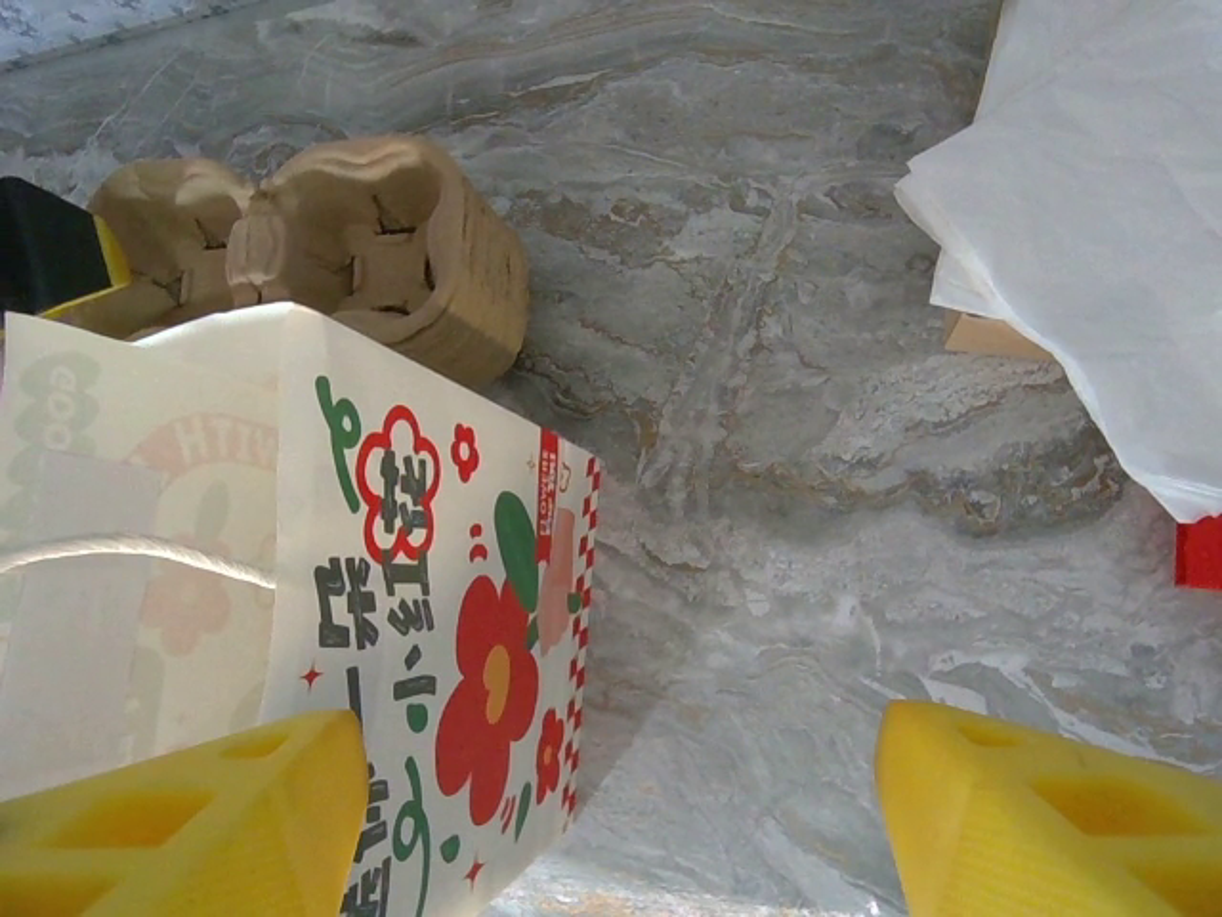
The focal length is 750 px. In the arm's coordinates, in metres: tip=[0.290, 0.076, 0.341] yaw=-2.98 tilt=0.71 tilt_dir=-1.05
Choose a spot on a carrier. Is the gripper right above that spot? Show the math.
Carrier: at (382, 239)
Where the gripper would land: (800, 646)
Offset right in the image ~ -0.195 m
Offset up in the image ~ 0.217 m
Image right, in the arm's axes = (cos(yaw), sin(yaw)) = (cos(-2.98), sin(-2.98)) = (-0.987, -0.161)
Image up, in the arm's axes = (-sin(yaw), cos(yaw)) = (0.161, -0.987)
Move = offset right * image right + offset up * image up = -0.195 * (-0.987, -0.161) + 0.217 * (0.161, -0.987) = (0.227, -0.183) m
Goal = tip + move = (0.290, 0.076) + (0.227, -0.183) = (0.517, -0.107) m
Length of the move = sqrt(0.227**2 + (-0.183)**2) = 0.292 m
Lined up (within 0.02 m)? 0.292 >= 0.02, so no
